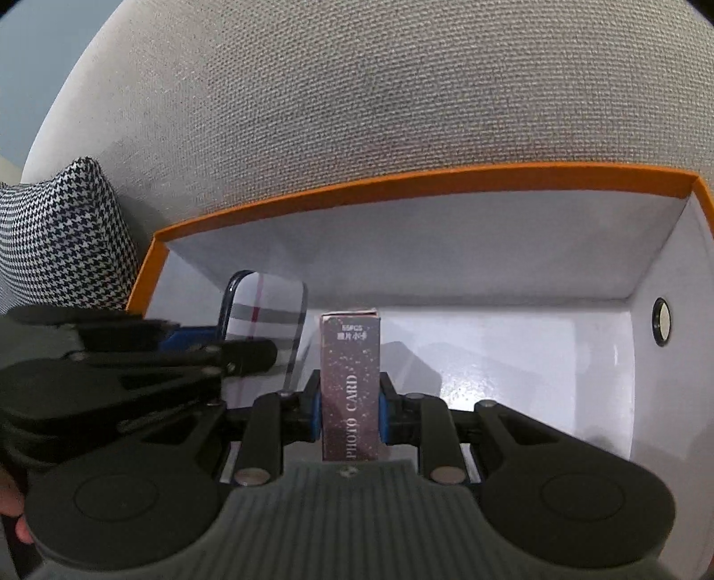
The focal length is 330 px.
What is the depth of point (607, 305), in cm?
15.6
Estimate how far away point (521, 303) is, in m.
0.184
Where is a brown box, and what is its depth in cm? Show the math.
Pixel: (350, 335)
Opposite edges: (320, 385), (379, 385)
Span in the image = 379 − 320 = 59 px
Actual span ≈ 2.0 cm
Distance from the camera = focal length × actual span / span in the image = 330 × 2.0 / 59 = 11.2 cm
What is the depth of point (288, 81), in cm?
12.0
